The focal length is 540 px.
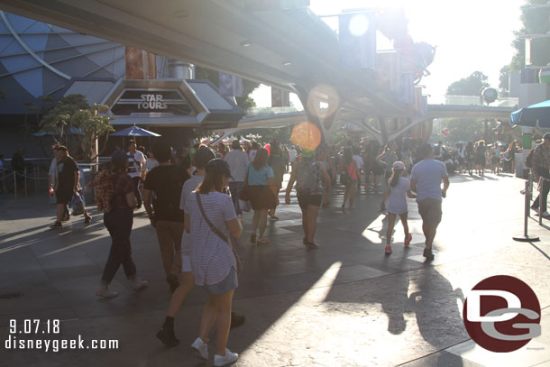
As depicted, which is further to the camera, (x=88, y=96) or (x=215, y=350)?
(x=88, y=96)

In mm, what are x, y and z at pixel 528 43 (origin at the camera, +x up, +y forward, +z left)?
(8871, 34531, -16111)

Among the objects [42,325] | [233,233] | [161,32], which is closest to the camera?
[233,233]

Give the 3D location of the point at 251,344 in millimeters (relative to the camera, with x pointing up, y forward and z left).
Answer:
(-1415, 4797, 211)

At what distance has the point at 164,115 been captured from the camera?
3123cm

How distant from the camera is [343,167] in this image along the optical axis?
16.1m

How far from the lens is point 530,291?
6262mm

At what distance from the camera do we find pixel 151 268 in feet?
25.6

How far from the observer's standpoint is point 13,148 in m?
36.1

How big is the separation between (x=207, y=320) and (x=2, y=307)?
9.28ft

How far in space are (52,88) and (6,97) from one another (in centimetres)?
334

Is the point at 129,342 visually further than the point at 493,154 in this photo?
No

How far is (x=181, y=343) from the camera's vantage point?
15.9 feet

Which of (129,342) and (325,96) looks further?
(325,96)

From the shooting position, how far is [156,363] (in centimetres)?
435

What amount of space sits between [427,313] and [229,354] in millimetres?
2319

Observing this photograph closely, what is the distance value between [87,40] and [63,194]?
34.2 m

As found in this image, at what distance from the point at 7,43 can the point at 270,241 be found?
37.2 m

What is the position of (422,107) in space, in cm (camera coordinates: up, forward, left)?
(878, 6306, -1709)

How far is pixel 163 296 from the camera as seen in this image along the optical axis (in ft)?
20.9

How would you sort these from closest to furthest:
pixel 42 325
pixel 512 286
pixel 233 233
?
pixel 233 233, pixel 42 325, pixel 512 286

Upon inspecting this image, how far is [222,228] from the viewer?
4.24 metres

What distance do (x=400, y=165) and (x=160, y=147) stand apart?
458cm
